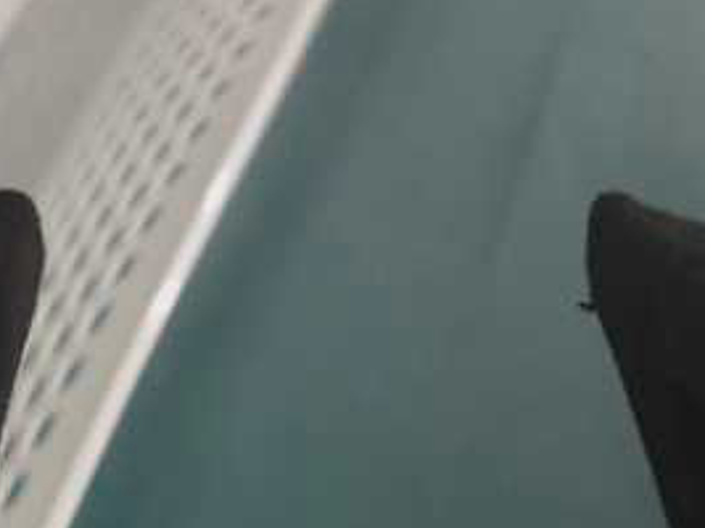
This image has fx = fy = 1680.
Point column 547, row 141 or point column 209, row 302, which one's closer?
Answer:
point column 209, row 302
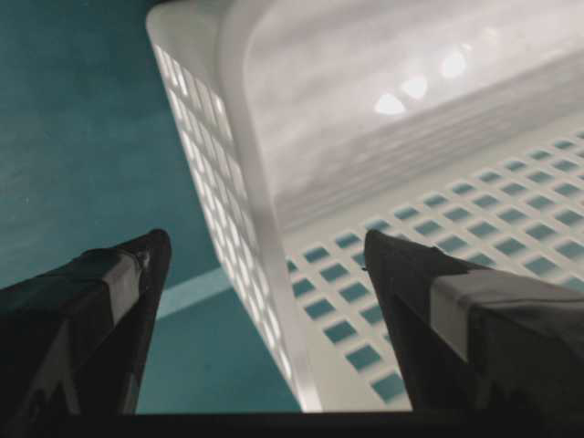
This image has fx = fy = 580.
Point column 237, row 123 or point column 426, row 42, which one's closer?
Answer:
point column 237, row 123
